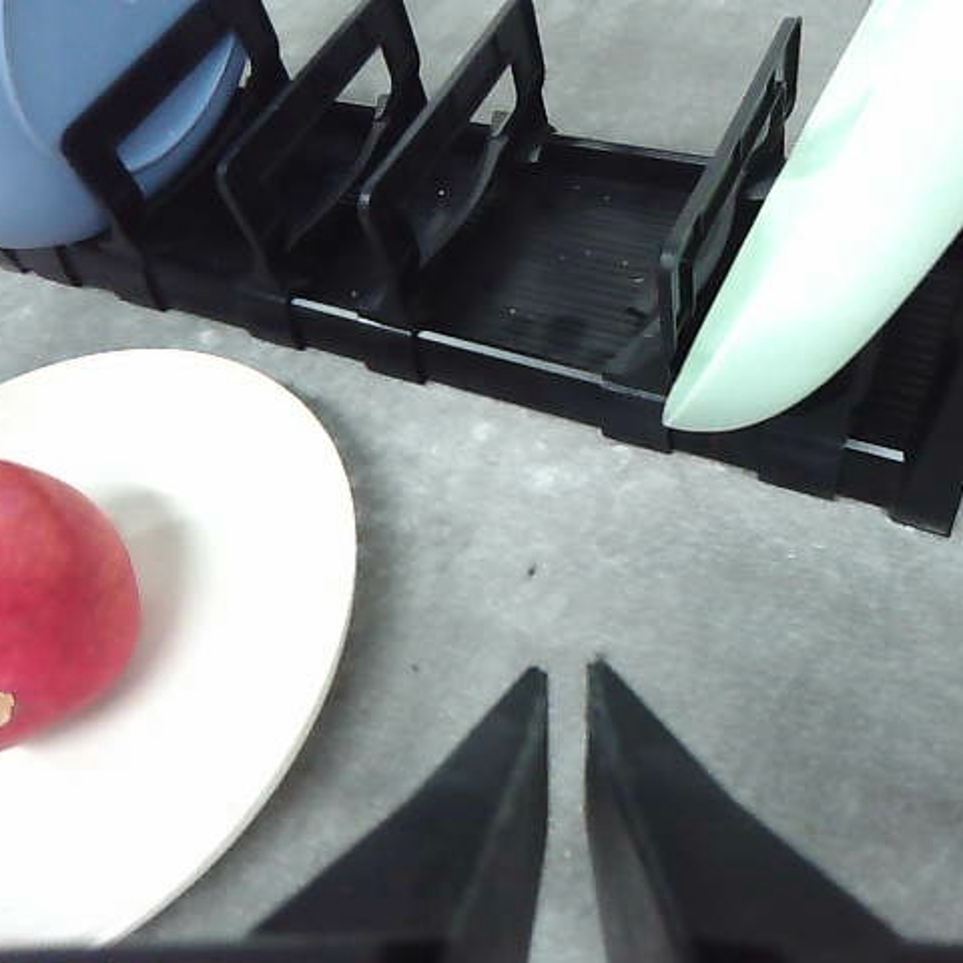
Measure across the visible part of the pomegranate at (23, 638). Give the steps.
True size ~ 7.1 cm
Endpoints: (23, 466), (23, 739)
Apparent size = 739 - 466 = 273 px
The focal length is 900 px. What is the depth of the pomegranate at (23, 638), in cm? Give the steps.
Depth = focal length * true size / apparent size = 900 * 7.1 / 273 = 23.4 cm
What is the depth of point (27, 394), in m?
0.32
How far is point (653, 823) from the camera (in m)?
0.08
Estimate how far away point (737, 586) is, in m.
0.25
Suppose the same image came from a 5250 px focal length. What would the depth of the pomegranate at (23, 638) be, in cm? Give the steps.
Depth = focal length * true size / apparent size = 5250 * 7.1 / 273 = 136.5 cm
